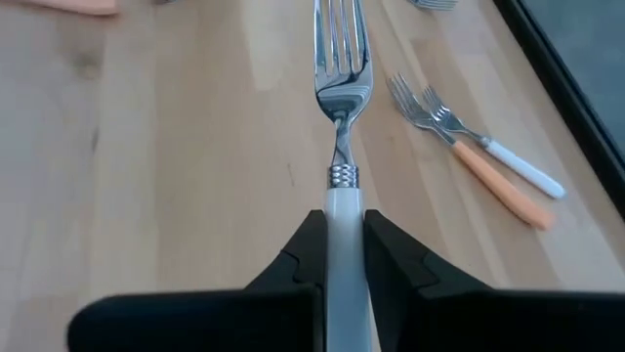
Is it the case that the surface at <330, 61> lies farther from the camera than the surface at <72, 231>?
No.
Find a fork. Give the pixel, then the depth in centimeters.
<341, 98>, 11.8 centimetres
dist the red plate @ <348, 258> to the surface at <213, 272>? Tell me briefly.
This image doesn't seem to have a red plate in it.
